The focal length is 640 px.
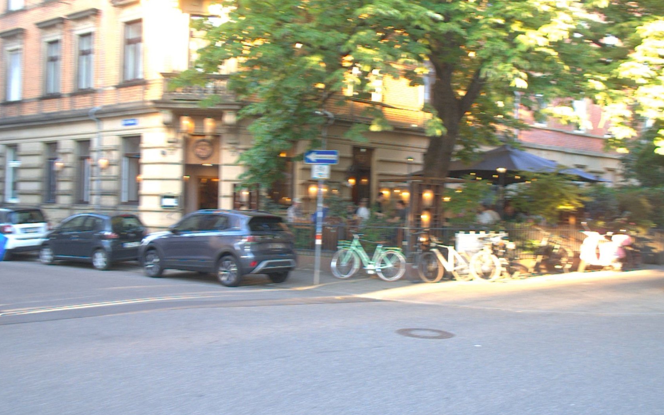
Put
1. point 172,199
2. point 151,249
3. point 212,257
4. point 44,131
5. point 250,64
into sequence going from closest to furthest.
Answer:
point 250,64
point 212,257
point 151,249
point 172,199
point 44,131

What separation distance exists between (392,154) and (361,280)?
9.99 meters

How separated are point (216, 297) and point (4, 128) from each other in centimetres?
1839

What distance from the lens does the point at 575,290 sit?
14372 mm

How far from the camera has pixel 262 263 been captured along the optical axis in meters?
13.4

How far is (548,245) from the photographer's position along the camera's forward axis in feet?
57.6

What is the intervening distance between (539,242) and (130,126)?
13330 millimetres

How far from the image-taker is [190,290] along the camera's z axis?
39.9 feet

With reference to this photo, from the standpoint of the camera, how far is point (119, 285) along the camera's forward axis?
12894mm

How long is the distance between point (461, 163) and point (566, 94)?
9.66m

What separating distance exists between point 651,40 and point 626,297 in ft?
17.3

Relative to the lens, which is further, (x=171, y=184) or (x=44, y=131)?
(x=44, y=131)

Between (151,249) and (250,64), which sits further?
(151,249)

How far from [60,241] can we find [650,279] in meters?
16.0

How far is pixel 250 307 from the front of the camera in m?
10.3

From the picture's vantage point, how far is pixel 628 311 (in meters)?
11.9

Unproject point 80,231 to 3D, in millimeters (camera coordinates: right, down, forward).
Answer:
(-6886, 631, 17371)

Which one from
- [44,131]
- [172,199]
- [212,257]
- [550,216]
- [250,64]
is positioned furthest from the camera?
[44,131]

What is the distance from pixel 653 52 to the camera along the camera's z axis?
13.3 metres

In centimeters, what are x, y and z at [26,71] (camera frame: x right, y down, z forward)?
(-1201, -510, 2486)

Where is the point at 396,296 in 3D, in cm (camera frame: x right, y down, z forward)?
(130, 171, 1296)

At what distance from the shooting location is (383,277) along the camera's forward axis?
15.1 metres

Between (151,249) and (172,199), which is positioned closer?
(151,249)
